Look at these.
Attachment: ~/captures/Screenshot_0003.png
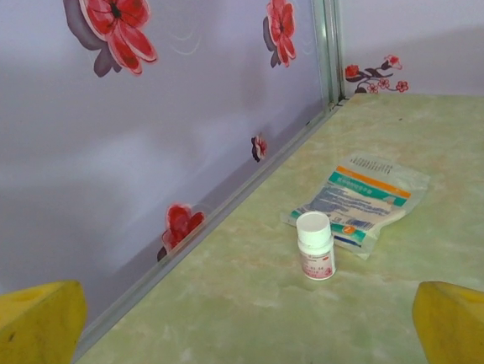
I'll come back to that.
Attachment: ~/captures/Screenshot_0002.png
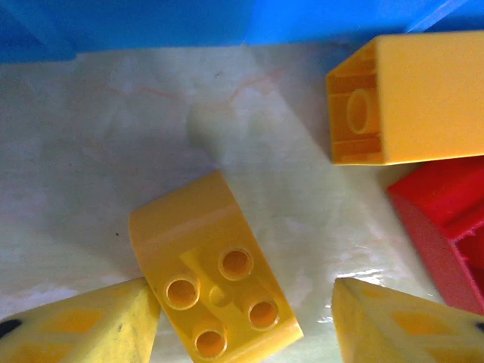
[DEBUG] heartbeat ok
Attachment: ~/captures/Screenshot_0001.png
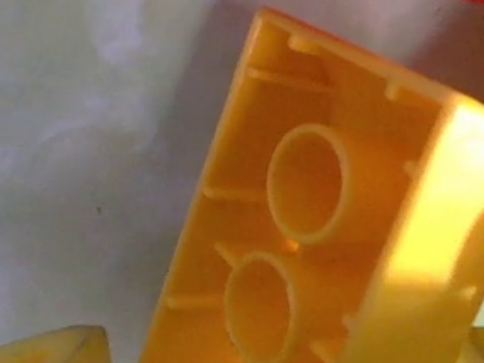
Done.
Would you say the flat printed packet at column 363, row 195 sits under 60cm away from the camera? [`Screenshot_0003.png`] yes
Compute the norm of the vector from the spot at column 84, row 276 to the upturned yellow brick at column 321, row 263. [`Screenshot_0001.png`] 4.3cm
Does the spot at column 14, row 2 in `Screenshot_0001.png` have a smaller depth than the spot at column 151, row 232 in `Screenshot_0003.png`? yes
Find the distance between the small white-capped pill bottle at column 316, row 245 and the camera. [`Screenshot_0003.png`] 24.9cm
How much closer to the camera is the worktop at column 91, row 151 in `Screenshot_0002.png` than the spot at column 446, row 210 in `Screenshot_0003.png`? 20.4cm
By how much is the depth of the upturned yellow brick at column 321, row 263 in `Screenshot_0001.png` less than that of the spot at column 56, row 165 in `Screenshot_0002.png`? 2.1cm
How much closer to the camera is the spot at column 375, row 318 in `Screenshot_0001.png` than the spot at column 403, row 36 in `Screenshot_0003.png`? 45.8cm
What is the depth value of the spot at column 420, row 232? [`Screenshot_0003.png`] 28.5cm
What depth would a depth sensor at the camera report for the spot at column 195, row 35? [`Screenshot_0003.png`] 38.0cm
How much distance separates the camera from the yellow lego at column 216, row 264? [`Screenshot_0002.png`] 7.9cm
